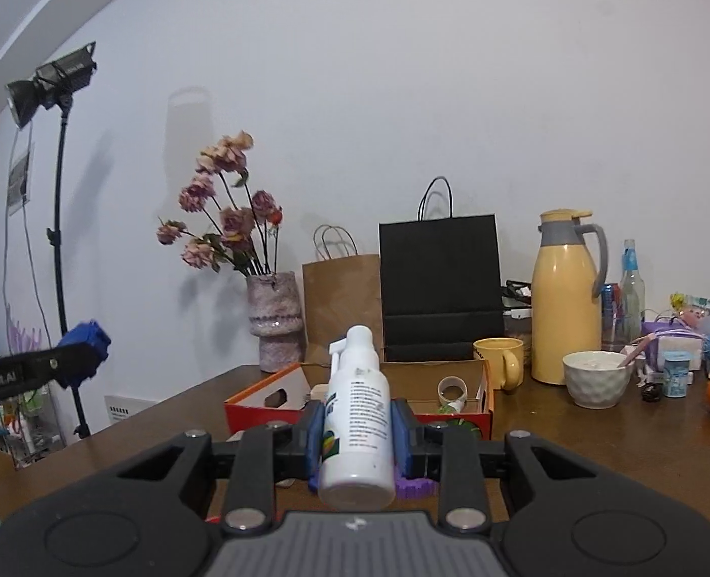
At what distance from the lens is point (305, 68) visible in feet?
3.070

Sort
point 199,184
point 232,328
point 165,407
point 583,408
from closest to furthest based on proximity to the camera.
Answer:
1. point 583,408
2. point 165,407
3. point 199,184
4. point 232,328

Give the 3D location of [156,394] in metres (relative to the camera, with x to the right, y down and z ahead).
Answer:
(-0.705, 0.361, 1.157)

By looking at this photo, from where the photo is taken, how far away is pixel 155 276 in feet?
3.679

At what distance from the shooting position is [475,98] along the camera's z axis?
81.6 cm

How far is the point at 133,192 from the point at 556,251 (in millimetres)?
1289

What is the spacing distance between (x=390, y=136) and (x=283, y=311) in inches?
19.85

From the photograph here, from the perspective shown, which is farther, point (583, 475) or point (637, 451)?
point (637, 451)

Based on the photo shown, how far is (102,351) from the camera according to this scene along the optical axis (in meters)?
0.206

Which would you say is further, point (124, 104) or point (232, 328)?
point (124, 104)

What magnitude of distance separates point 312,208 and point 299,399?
520 mm

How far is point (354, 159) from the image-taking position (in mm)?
913

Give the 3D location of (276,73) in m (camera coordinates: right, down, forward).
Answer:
(-0.230, -0.638, 0.961)

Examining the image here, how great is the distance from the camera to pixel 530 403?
524mm

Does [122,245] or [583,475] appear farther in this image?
[122,245]

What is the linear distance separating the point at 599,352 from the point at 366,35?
37.93 inches

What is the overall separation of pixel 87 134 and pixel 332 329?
1402 mm

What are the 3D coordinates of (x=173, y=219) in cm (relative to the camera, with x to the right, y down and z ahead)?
(-57.6, -22.7, 108.7)

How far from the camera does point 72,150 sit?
49.51 inches

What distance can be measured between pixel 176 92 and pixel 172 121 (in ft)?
0.391

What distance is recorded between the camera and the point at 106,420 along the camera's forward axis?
1.262m

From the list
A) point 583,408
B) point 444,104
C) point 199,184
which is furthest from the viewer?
point 444,104

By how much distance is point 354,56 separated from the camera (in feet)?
2.934
